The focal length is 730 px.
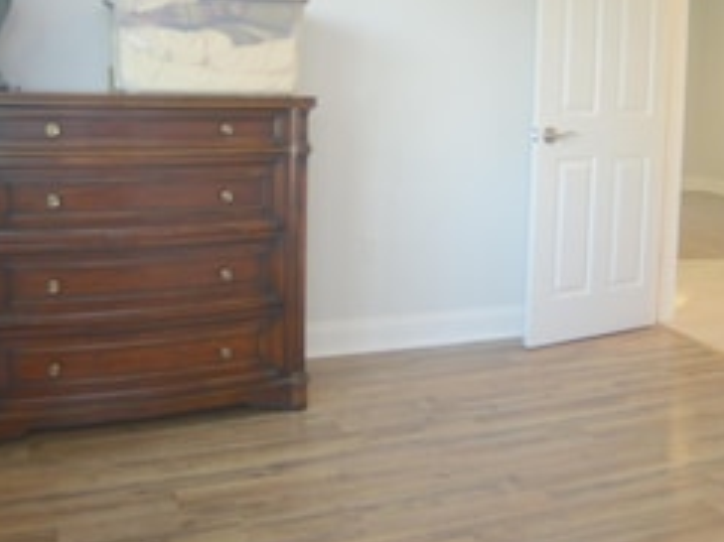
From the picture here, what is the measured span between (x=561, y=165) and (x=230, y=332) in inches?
64.4

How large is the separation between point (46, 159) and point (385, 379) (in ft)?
5.01

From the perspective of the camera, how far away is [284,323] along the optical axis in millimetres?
2662

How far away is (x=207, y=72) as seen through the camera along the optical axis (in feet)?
7.88

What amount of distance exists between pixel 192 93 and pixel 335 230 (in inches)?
39.1

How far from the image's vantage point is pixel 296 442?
254 cm

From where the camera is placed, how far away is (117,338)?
2.47 m

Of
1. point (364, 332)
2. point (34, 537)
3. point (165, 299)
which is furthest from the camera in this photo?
point (364, 332)

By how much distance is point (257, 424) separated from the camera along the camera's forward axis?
8.69 feet

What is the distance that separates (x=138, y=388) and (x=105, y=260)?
17.3 inches

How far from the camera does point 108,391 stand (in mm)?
2499

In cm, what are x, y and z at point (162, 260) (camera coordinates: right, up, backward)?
(-66, 6, -246)

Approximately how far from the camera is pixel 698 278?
462 cm

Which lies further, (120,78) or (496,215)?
(496,215)

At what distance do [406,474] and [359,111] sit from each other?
1458mm

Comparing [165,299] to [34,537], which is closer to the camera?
[34,537]

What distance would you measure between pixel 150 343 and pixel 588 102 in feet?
6.96

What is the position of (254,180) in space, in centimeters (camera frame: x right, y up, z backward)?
(-37, 33, -251)

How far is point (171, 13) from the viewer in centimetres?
230

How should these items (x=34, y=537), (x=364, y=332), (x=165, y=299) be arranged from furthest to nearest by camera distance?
(x=364, y=332) > (x=165, y=299) > (x=34, y=537)

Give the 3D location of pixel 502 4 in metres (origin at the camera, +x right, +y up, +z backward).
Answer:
(0.64, 1.22, -3.14)

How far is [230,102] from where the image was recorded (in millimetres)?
2379
